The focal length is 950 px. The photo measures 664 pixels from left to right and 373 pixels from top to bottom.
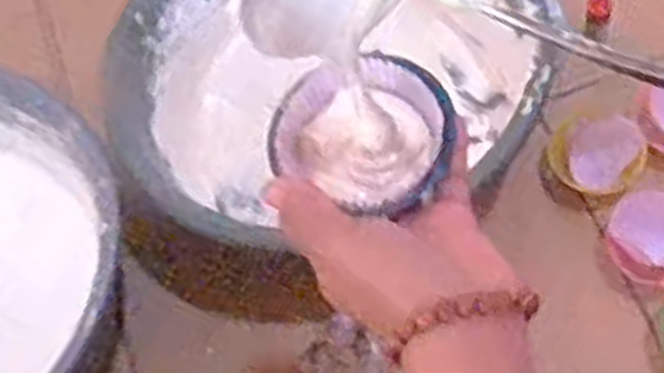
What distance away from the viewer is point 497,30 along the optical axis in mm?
862

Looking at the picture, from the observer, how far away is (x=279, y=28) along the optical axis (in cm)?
35.7

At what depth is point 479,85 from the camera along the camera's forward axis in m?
0.873

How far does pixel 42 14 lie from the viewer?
1.104 m

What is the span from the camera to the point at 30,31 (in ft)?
3.598

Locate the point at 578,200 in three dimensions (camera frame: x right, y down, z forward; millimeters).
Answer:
(211, 12, 794)

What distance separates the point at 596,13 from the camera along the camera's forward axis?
847mm

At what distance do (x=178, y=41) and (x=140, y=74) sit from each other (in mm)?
63

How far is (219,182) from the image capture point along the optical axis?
862 mm

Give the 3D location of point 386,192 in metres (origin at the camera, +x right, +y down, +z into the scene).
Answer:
(0.026, 0.003, 0.437)

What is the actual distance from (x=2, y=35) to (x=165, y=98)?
0.316 metres

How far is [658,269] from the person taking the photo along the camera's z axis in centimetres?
73.9

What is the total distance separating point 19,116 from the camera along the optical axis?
82.7 cm

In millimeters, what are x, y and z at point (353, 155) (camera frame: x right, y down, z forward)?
(11, -14, 445)

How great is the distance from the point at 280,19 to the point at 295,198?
83mm
